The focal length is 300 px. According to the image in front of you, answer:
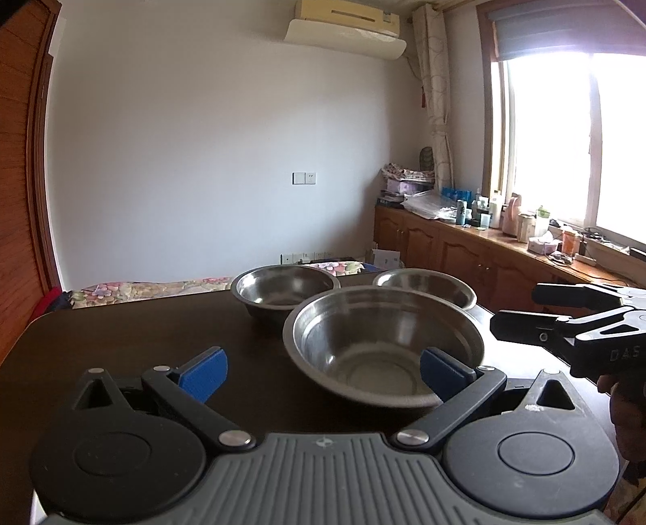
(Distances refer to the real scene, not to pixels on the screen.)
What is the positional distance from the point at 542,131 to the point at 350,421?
1.867 metres

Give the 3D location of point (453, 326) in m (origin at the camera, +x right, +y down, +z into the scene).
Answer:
(0.118, 0.057, 0.251)

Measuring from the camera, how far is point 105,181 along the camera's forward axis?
1514 mm

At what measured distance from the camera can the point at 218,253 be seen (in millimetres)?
1929

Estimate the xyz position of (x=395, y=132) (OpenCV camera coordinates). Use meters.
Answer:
(0.532, -0.973, 2.050)

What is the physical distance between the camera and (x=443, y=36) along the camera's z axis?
1536 mm

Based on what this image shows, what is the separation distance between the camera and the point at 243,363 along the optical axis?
10.16 inches

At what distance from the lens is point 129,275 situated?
174.4cm

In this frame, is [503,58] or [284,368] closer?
[284,368]

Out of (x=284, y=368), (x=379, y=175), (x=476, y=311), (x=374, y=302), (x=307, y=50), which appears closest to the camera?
(x=284, y=368)

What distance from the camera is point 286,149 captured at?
1868 millimetres

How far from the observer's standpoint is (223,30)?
1.455 m

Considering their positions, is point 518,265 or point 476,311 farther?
point 518,265

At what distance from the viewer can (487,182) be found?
1.591 metres

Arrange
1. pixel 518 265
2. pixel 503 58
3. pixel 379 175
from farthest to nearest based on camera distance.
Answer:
pixel 379 175 → pixel 503 58 → pixel 518 265

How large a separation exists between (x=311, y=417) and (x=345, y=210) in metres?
1.994

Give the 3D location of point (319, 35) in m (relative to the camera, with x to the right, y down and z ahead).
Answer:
(-0.027, -1.488, 1.557)

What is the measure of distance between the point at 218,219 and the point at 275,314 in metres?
1.727

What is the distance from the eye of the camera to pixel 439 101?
5.594ft

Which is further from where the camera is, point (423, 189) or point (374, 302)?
point (423, 189)

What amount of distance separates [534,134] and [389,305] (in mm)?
1769

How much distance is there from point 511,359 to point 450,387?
23.9 centimetres

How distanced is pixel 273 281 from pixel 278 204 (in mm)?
1663
